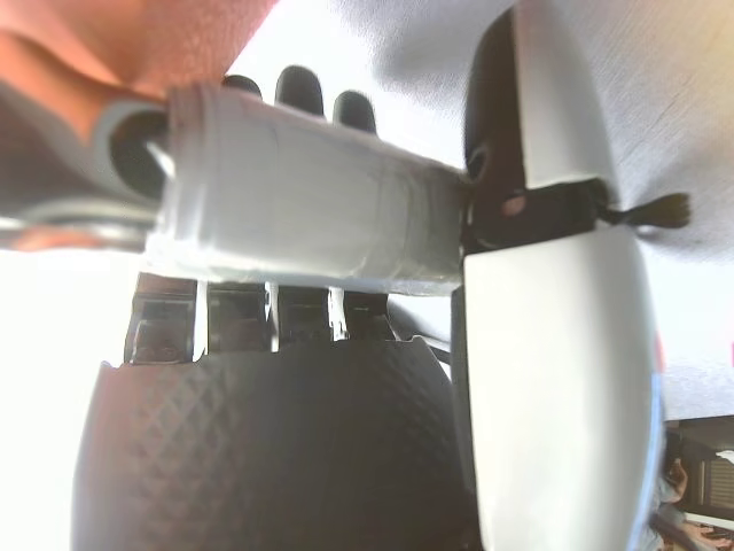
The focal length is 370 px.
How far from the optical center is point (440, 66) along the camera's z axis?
12.9cm

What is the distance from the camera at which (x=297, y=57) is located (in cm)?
14.6

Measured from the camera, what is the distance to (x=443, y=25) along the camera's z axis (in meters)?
0.12

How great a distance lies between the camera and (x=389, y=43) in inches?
5.02

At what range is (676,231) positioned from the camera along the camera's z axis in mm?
155
